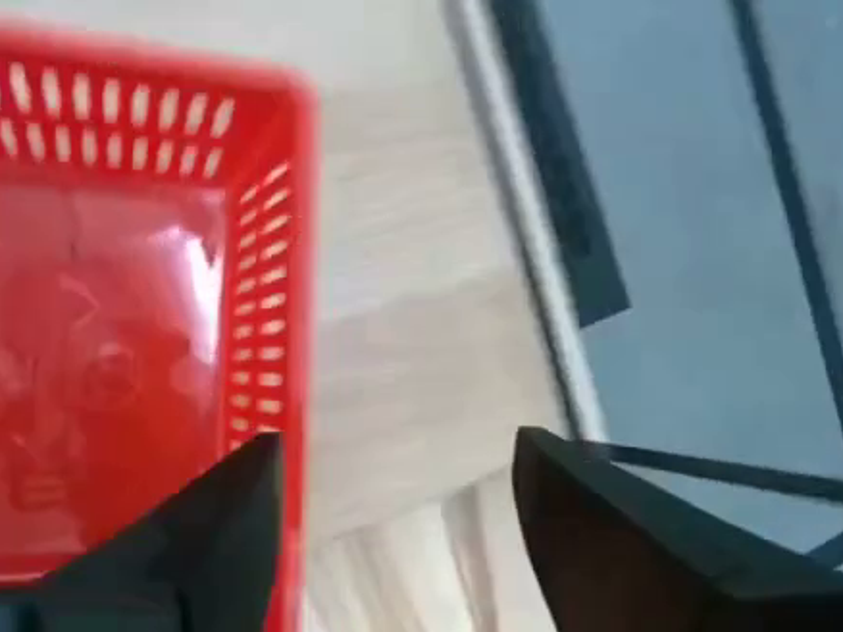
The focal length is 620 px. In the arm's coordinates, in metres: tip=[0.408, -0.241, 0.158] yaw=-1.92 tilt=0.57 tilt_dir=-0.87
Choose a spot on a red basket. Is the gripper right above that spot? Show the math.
Red basket: at (31, 230)
Going straight down, the gripper lands at: (268, 441)
Offset right in the image ~ -0.078 m
Offset up in the image ~ 0.066 m
Image right, in the arm's axes = (cos(yaw), sin(yaw)) = (cos(-1.92), sin(-1.92)) = (-0.342, -0.940)
Image up, in the arm's axes = (-sin(yaw), cos(yaw)) = (0.940, -0.342)
Move = offset right * image right + offset up * image up = -0.078 * (-0.342, -0.940) + 0.066 * (0.940, -0.342) = (0.089, 0.051) m
New position = tip + move = (0.408, -0.241) + (0.089, 0.051) = (0.497, -0.190) m
Length of the move = sqrt(0.089**2 + 0.051**2) = 0.103 m
Lined up (within 0.02 m)? 0.103 >= 0.02, so no
